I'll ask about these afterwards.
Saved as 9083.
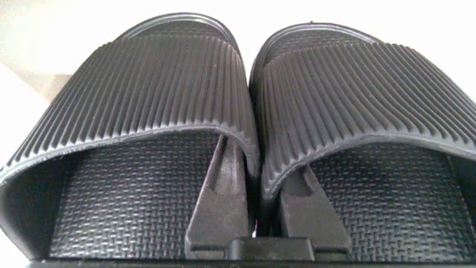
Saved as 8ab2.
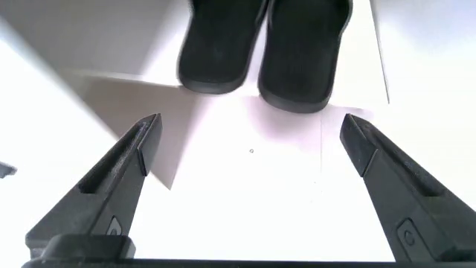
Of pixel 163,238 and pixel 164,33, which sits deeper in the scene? pixel 163,238
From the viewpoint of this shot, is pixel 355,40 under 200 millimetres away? Nope.
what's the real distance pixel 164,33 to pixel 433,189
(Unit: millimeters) 300
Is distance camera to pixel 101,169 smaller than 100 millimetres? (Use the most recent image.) Yep.
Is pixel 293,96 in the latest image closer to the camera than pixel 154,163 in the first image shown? Nope.
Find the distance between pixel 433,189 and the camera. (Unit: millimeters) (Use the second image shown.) 80
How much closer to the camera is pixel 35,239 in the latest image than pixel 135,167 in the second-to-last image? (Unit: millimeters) 64
